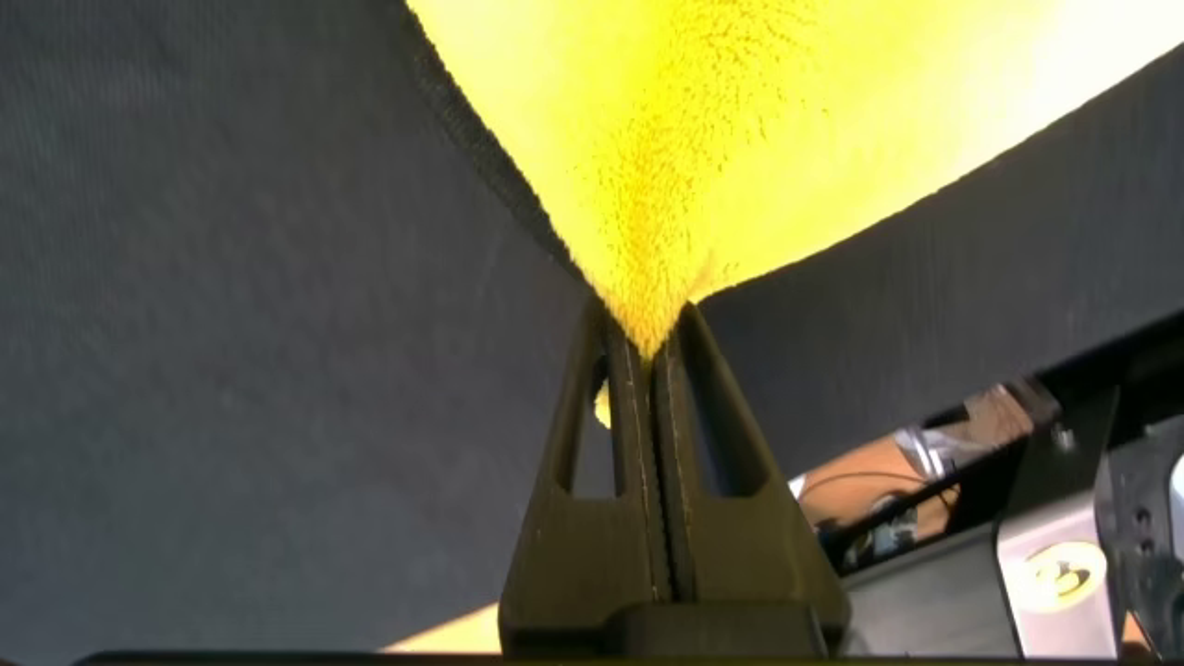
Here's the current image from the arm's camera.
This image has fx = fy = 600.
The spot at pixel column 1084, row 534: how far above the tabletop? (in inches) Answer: It's 1.1 in up.
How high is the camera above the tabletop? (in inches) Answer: The camera is at 7.6 in.
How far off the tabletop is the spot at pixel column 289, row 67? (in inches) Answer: Its height is 0.0 in.
